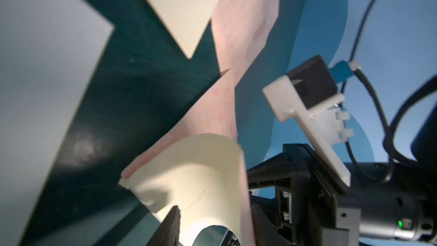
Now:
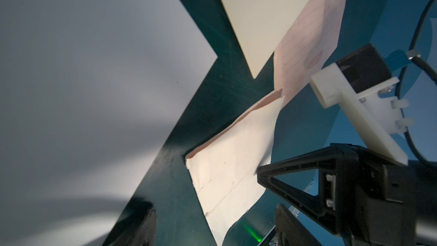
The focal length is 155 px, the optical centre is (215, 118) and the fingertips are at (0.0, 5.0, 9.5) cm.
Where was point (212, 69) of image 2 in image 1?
[110, 51]
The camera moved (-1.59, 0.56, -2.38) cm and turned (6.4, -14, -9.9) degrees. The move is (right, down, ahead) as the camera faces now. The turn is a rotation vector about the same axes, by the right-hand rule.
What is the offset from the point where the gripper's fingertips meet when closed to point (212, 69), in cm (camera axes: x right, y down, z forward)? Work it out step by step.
Match in image 1: (110, 51)
Lens distortion: small
With the camera's turn undone = (110, 51) rotated by (-6.4, 14, 9.9) degrees = (170, 65)
Disparity in x = 170 − 212 = -42 px
Pixels from centre = 170 − 215 = -45 px
Depth = (focal length × move right − pixels from centre × move ahead) / disparity = (155 × (-1.59) − (-45) × (-2.38)) / (-42) = (-246.45 − 107.1) / (-42) = -353.55 / (-42) = 8.4 cm
Right of the camera ≈ -0.2 cm
Down from the camera ≈ -2.5 cm
From the fingertips = (right, down, depth) − fingertips = (-0.2, -2.5, 8.4) − (0.0, 5.0, 9.5) = (-0.2, -7.5, -1.1) cm
Between the fingers? no
